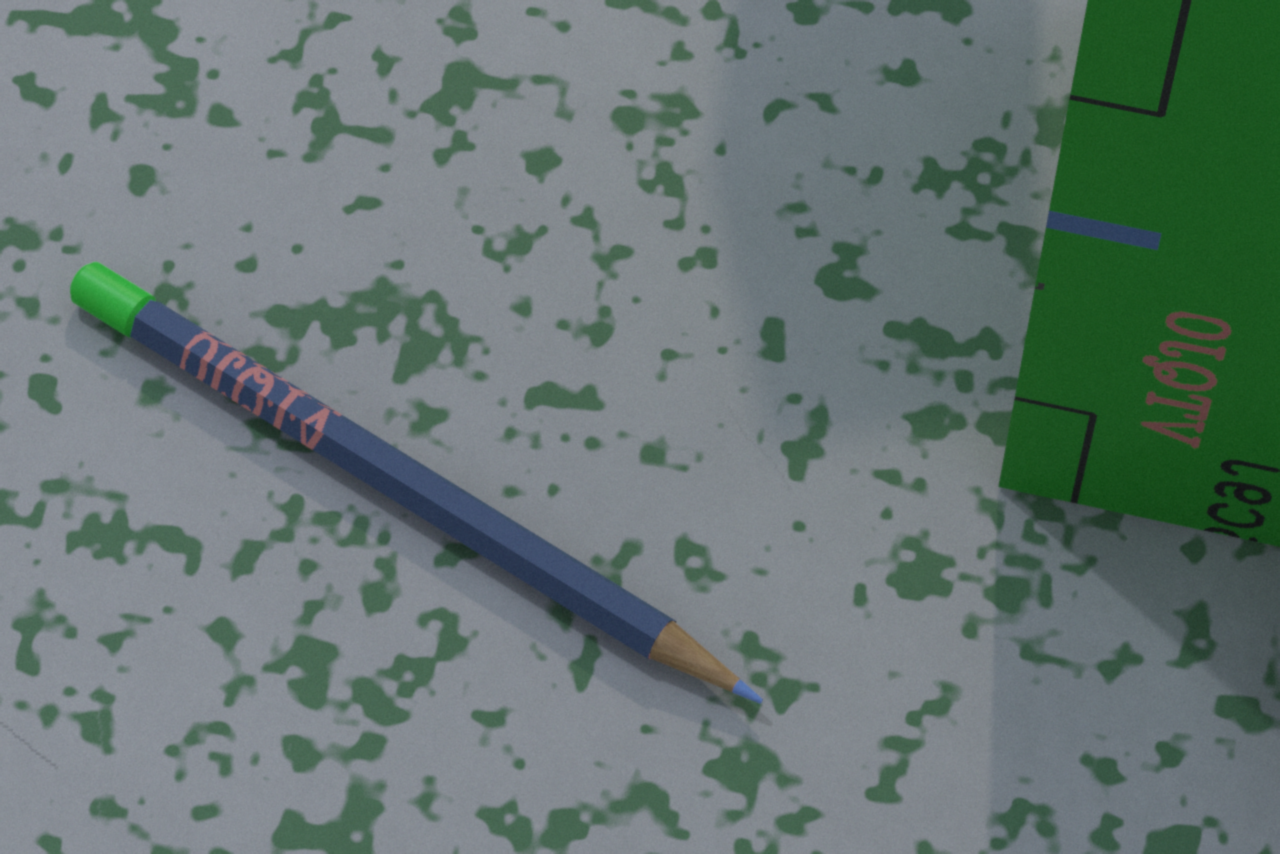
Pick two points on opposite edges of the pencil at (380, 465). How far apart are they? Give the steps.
Actual size ≈ 13.3 cm
Endpoints: (75, 276), (761, 702)
Apparent size = √((761 − 75)² + (702 − 276)²) = 808 px
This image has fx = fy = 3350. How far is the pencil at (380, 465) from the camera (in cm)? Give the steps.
Distance from the camera = focal length × actual size ÷ apparent size = 3350 × 13.3 ÷ 808 = 55.1 cm
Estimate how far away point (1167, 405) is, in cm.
50.1
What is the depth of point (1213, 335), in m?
0.482
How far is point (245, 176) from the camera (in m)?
0.565
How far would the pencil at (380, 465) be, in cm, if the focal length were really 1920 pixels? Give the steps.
Distance from the camera = focal length × actual size ÷ apparent size = 1920 × 13.3 ÷ 808 = 31.6 cm
